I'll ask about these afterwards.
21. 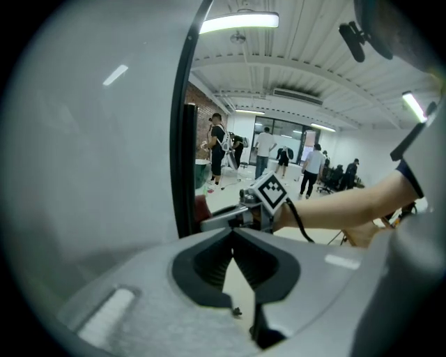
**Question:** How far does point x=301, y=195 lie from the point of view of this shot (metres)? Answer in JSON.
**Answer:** {"result_m": 2.73}

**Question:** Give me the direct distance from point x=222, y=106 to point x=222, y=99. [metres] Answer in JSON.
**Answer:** {"result_m": 0.27}

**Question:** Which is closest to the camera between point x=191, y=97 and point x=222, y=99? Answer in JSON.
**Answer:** {"result": "point x=191, y=97"}

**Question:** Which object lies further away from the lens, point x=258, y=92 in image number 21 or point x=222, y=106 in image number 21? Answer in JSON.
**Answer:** {"result": "point x=222, y=106 in image number 21"}

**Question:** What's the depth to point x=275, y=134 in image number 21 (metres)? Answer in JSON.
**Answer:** {"result_m": 4.31}

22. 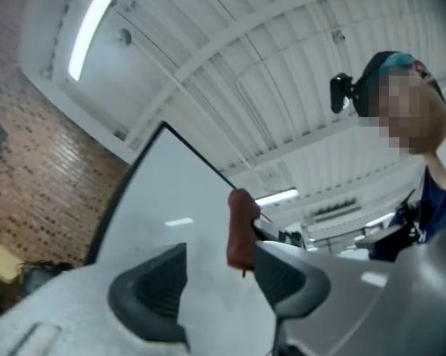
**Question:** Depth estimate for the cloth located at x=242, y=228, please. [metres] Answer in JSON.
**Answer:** {"result_m": 0.22}

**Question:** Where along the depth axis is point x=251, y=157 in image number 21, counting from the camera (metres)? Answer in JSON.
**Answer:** {"result_m": 4.60}

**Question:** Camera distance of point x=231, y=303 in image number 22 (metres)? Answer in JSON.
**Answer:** {"result_m": 0.40}

